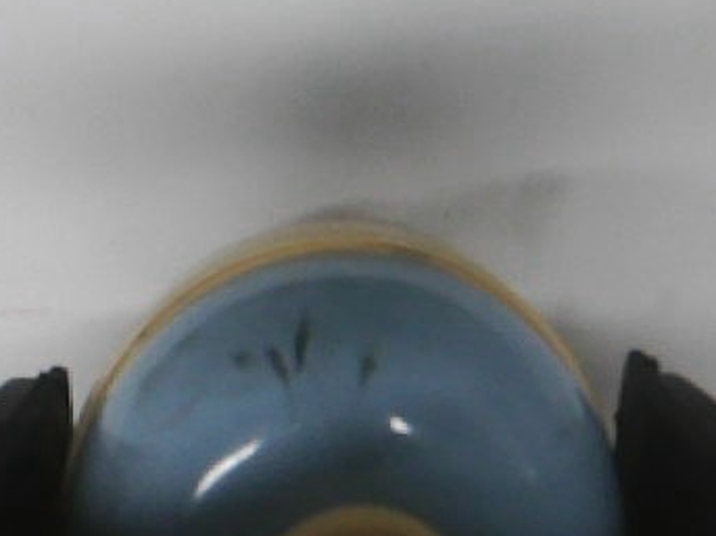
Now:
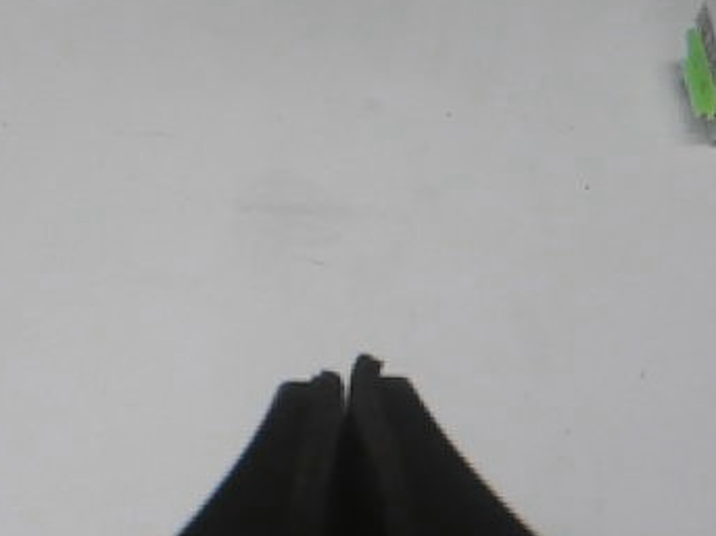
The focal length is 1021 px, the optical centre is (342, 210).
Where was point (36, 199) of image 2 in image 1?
out of view
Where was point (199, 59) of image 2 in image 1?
[102, 96]
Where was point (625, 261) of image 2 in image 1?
out of view
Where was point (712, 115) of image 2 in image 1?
out of view
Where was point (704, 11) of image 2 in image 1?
out of view
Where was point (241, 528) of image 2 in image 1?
on the gripper
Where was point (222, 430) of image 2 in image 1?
out of view
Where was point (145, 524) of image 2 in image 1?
out of view
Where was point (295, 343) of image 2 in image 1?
out of view
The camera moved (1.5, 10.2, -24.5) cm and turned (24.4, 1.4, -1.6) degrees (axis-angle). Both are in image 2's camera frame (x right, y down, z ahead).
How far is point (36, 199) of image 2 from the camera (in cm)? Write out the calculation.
In image 1: out of view, so can't triangulate
Depth by eye ~ 35.7 cm
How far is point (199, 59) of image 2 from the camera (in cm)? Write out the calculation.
In image 1: (102, 96)
Lens distortion: small
With the camera's turn undone = (102, 96) rotated by (-24.4, -1.4, 1.6) degrees = (61, 535)
Disparity in y = 535 - 59 = 476 px
Pixels from centre = 535 - 210 = 325 px
Depth = (focal length * move down - pixels from centre * move ahead) / disparity = (1021 * 10.2 - 325 * (-24.5)) / 476 = (10414.2 - (-7962.5)) / 476 = 18376.7 / 476 = 38.6 cm
